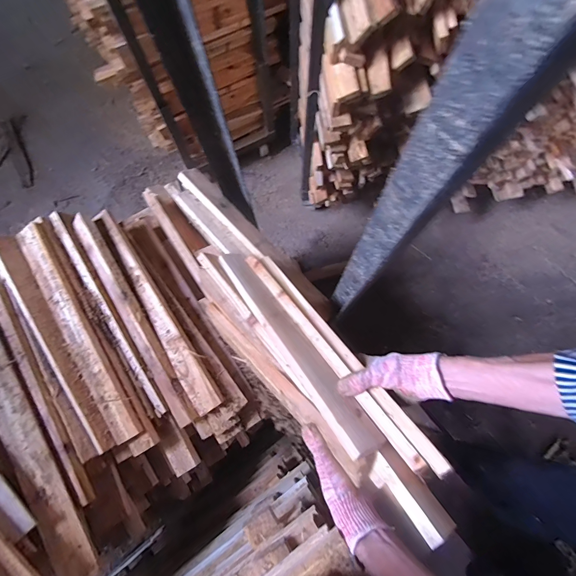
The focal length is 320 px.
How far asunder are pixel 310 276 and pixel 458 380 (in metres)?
1.189

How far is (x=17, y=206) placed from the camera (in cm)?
169.4

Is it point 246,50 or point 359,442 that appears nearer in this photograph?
point 359,442

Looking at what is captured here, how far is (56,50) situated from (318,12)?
202.0 cm

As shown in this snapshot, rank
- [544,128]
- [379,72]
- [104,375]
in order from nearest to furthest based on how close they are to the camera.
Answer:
1. [104,375]
2. [379,72]
3. [544,128]

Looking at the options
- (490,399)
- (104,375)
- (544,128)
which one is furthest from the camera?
(544,128)

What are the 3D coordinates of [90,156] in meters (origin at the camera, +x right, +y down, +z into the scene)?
(-1.078, -0.718, 1.763)

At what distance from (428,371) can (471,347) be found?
1.237 metres

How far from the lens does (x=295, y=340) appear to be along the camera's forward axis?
0.537 metres

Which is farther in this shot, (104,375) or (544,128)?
(544,128)

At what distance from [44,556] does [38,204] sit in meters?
1.708

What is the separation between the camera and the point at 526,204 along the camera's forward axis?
1634 millimetres

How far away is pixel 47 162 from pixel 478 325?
7.832 feet

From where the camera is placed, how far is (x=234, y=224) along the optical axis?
2.515 ft

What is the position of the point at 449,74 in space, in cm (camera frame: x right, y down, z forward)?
(8.3, -11.0, 16.6)

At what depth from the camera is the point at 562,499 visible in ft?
1.508

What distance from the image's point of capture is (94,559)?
0.532 meters

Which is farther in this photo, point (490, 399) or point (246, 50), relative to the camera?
point (246, 50)

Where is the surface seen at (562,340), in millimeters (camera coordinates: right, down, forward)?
(1265, 241, 1485)

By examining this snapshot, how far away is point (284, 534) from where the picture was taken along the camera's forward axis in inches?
18.88

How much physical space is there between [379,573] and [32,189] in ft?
7.191

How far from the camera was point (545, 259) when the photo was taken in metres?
1.533

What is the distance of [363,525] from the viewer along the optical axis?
16.06 inches
